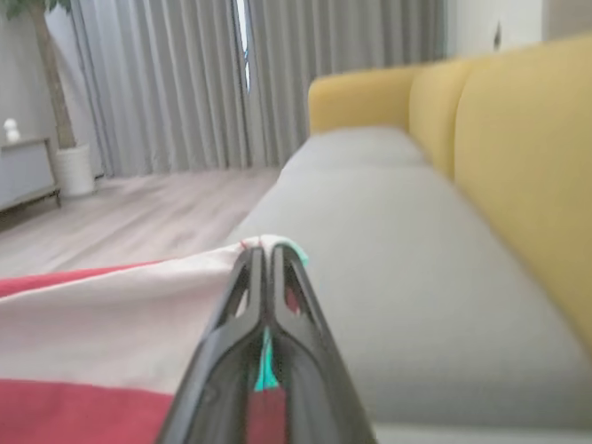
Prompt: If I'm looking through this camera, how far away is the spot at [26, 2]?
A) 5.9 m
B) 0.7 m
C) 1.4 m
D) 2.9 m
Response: D) 2.9 m

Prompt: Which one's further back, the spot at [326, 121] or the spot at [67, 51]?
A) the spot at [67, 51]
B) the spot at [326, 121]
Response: A) the spot at [67, 51]

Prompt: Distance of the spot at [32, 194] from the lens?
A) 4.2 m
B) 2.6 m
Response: B) 2.6 m

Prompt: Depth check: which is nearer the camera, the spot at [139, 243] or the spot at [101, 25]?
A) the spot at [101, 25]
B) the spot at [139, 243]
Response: B) the spot at [139, 243]

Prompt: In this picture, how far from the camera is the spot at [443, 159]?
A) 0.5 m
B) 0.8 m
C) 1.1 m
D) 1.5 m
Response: D) 1.5 m

